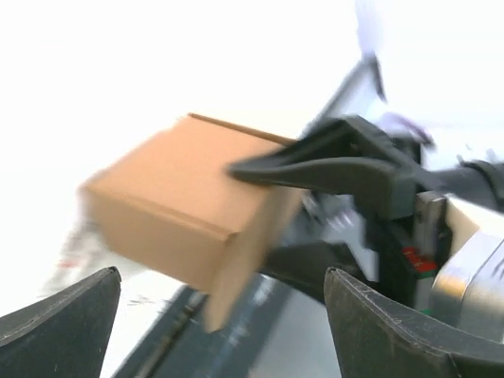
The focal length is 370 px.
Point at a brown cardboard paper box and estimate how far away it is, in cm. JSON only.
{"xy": [167, 207], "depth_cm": 21.3}
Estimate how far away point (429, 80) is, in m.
0.70
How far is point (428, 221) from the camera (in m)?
0.16
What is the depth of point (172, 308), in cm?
33.2
